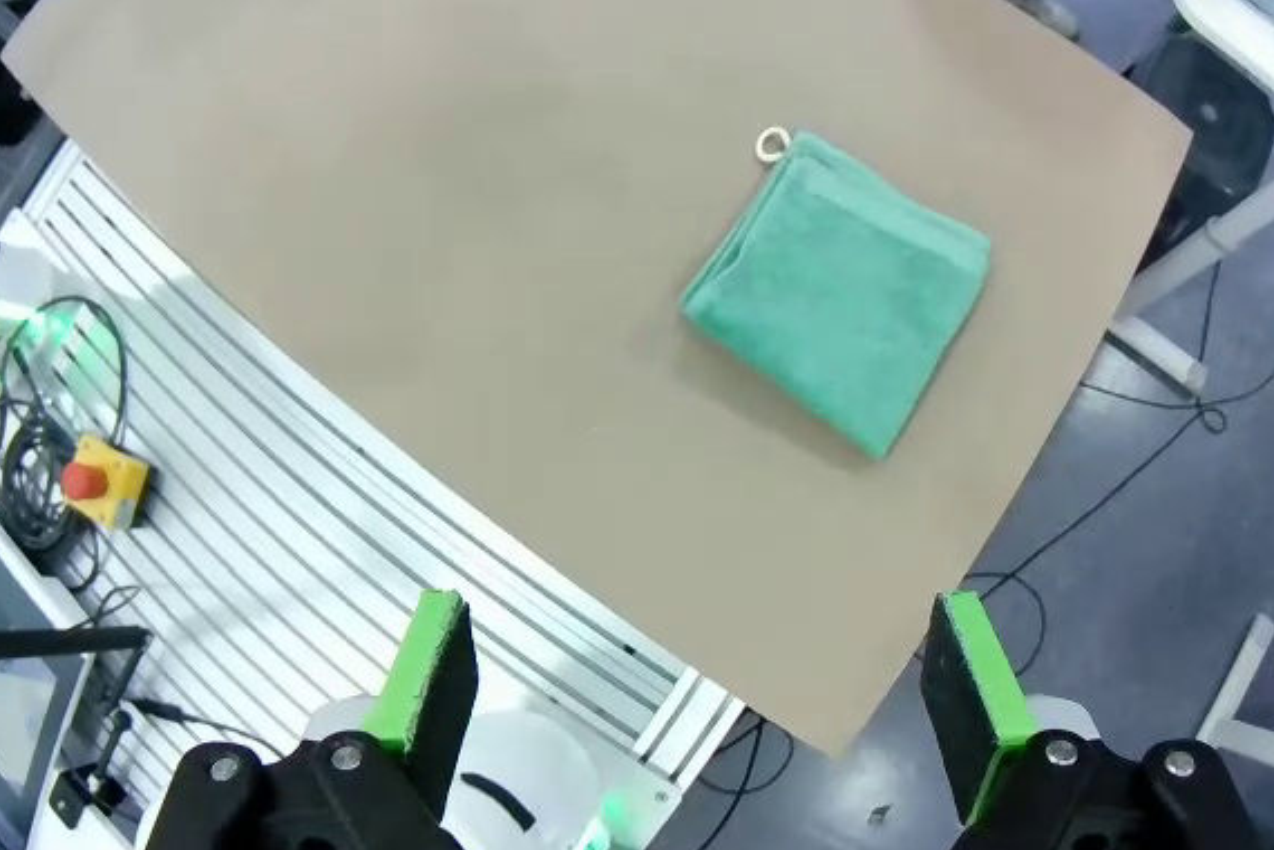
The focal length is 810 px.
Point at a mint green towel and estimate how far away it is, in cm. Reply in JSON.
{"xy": [841, 287], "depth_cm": 55.4}
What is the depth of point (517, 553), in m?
0.680
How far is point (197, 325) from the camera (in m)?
0.729
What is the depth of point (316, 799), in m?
0.085
